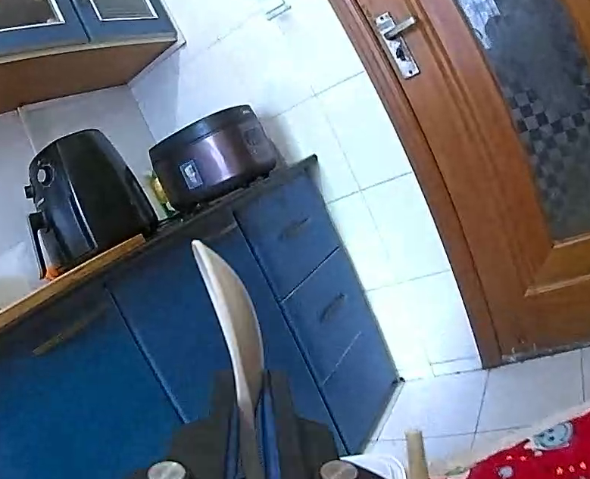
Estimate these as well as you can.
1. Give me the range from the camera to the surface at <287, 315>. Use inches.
I'd say 42.3 in.
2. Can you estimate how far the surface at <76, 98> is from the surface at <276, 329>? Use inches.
Just about 38.5 in.
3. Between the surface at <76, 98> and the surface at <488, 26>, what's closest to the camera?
the surface at <488, 26>
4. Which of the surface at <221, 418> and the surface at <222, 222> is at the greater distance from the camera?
the surface at <222, 222>
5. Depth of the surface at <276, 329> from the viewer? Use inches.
The depth is 40.5 in.
